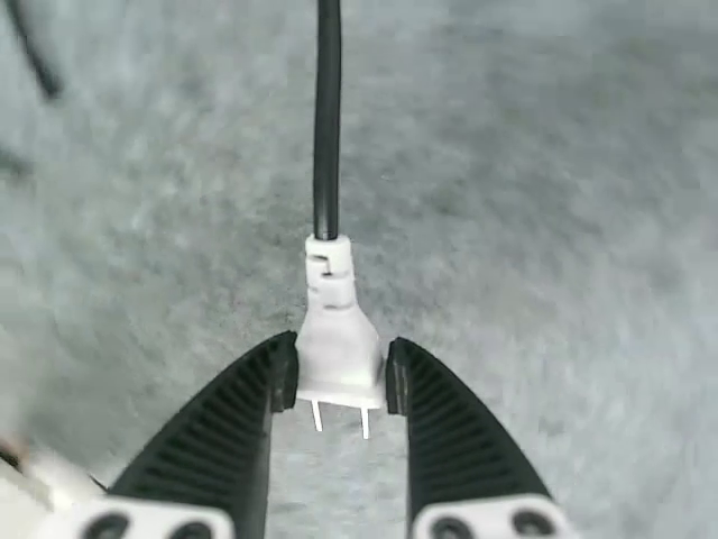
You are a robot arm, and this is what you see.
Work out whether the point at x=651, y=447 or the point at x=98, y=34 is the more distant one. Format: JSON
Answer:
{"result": "point at x=651, y=447"}
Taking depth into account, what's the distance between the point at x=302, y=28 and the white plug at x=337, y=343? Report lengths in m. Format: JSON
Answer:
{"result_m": 0.085}
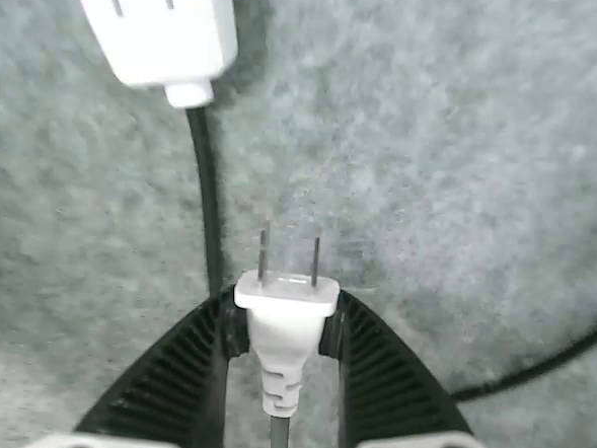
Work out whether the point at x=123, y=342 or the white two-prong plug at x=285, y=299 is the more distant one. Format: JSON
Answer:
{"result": "point at x=123, y=342"}
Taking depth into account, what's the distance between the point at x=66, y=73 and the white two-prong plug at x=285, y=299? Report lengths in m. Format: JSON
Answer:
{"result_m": 0.088}
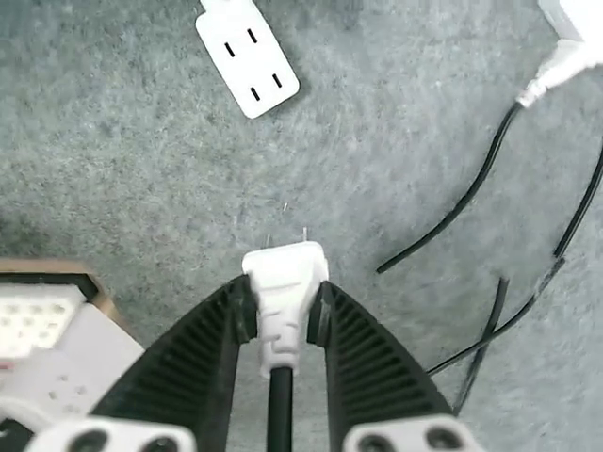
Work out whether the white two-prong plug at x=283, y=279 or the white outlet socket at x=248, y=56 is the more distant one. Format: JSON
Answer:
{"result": "white outlet socket"}
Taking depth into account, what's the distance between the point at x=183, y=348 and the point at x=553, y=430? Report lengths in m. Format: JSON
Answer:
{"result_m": 0.354}
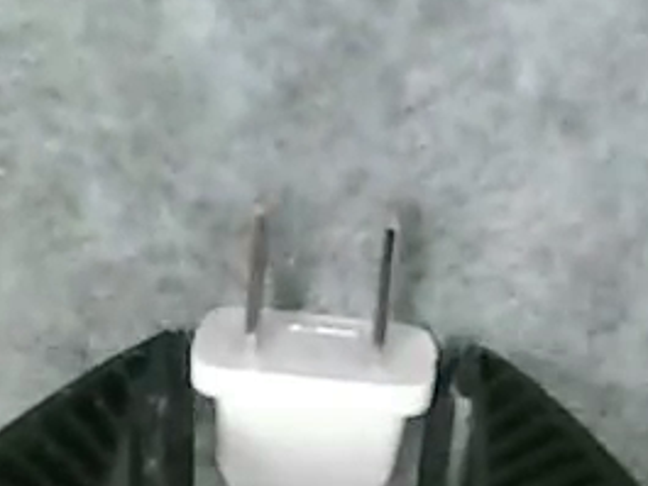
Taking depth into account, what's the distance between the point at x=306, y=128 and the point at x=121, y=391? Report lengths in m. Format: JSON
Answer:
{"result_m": 0.033}
